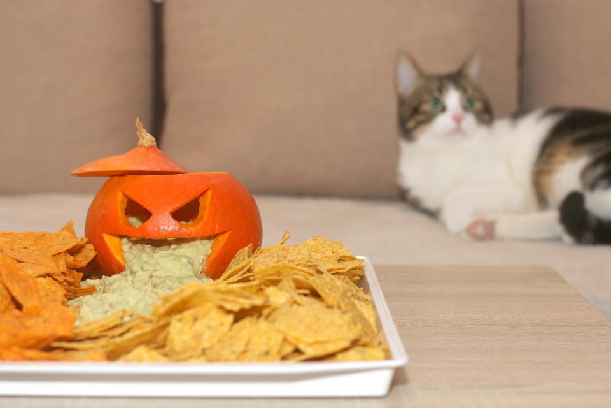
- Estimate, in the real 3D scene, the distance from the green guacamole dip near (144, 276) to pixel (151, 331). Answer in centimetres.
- 8.2 cm
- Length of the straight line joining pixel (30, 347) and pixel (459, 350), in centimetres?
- 27.3 cm
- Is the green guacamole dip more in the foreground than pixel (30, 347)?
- No
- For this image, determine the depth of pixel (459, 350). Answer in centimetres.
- 55.1 cm
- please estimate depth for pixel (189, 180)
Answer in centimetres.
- 62.5 cm
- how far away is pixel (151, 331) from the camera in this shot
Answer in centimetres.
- 50.4 cm
